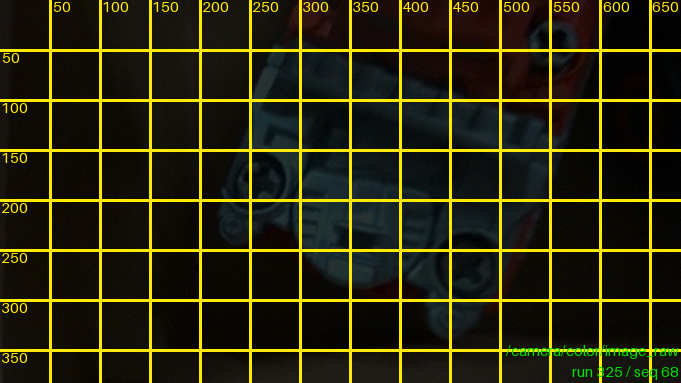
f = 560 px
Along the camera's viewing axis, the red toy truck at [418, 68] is 10.1 centimetres out.
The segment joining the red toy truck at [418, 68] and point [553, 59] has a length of 2.5 centimetres.
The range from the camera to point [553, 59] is 10.6 centimetres.
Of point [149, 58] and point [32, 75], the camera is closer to point [32, 75].
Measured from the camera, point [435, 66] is 10.0 centimetres away.
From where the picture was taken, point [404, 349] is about 12.7 centimetres away.
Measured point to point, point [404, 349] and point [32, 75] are 9.3 centimetres apart.
